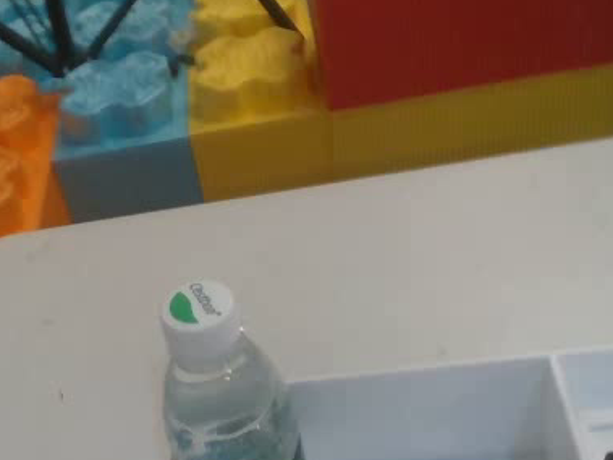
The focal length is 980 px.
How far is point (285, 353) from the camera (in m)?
0.646
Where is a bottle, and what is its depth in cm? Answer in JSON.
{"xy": [230, 425], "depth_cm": 42.4}
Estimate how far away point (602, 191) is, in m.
0.708
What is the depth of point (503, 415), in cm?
52.7
